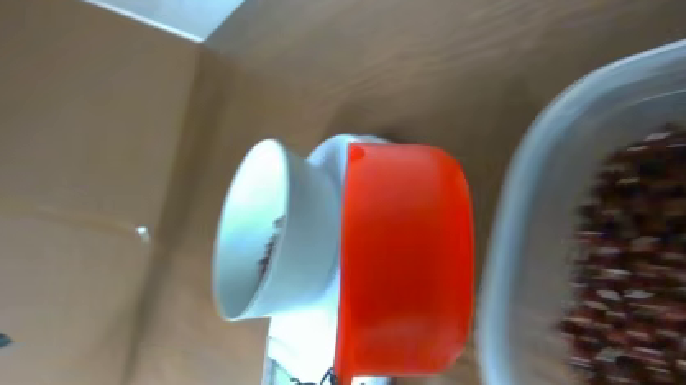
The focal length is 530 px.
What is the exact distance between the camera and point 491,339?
0.529 ft

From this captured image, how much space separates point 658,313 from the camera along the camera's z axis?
0.148m

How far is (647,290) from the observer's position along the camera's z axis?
15.1 centimetres

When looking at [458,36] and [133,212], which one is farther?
[133,212]

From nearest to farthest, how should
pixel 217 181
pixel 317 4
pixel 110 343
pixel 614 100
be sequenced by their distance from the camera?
pixel 614 100
pixel 317 4
pixel 217 181
pixel 110 343

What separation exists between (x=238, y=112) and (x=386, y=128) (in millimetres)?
414

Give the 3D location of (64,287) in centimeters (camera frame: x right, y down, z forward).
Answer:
(-54.0, 18.5, 102.6)

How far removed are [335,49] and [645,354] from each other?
419mm

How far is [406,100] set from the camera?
382 mm

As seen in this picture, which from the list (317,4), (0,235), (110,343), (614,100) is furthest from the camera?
(110,343)

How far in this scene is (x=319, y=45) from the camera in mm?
556

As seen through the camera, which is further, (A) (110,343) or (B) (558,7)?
(A) (110,343)

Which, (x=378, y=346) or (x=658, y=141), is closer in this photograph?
(x=378, y=346)

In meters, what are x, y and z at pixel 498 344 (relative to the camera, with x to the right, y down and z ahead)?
(0.047, 0.047, 0.160)

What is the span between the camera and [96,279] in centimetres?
105.0

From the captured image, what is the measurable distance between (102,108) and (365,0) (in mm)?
764

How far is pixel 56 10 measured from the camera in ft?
3.398

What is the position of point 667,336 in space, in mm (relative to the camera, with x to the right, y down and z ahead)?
(90, 40, 144)

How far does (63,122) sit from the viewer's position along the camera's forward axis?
103.3cm

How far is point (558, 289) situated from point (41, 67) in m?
1.098

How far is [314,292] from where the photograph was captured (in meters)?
0.327

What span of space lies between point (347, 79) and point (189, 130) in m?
0.645
